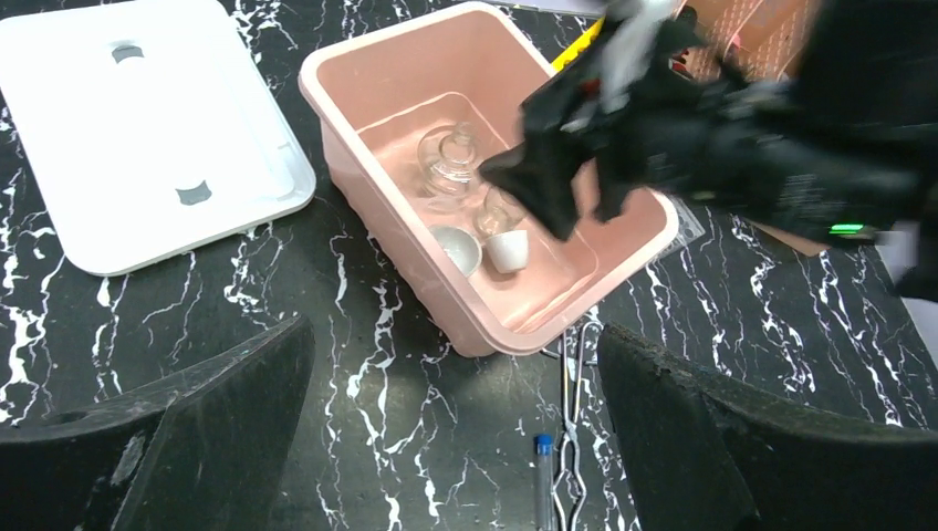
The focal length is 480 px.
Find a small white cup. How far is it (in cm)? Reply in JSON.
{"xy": [506, 246], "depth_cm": 47.8}
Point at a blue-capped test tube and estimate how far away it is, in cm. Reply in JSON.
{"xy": [542, 441], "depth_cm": 44.3}
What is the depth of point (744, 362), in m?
0.546
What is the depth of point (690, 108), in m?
0.205
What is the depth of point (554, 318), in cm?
34.2
